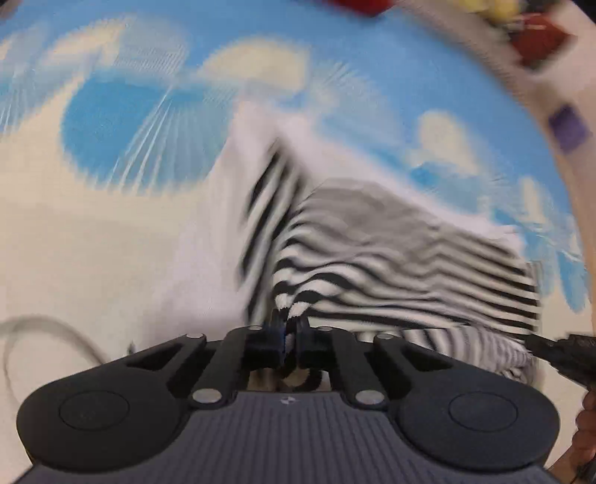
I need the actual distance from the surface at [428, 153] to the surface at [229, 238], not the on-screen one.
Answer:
292 mm
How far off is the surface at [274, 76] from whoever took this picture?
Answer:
293 mm
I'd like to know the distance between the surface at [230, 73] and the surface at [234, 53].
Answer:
50 mm
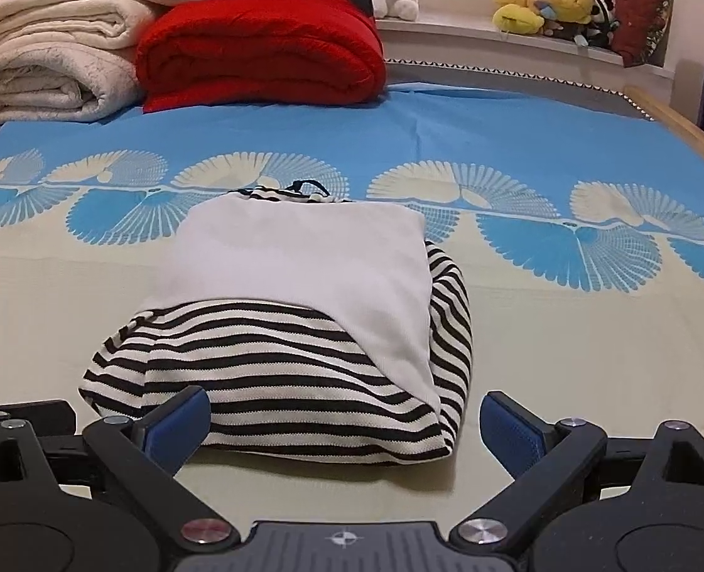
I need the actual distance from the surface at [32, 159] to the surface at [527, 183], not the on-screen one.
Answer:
969 mm
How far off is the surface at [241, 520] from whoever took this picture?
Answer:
275 mm
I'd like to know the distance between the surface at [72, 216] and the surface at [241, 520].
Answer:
548 mm
